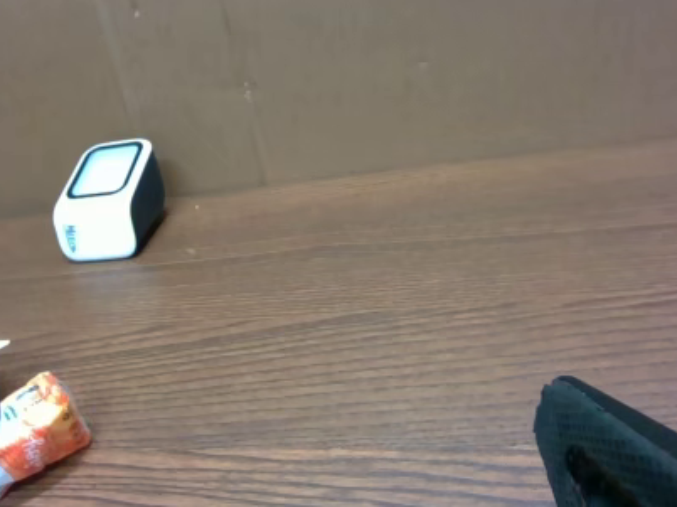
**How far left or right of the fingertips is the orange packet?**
left by 13.8cm

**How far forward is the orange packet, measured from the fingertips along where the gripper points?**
~15.7cm

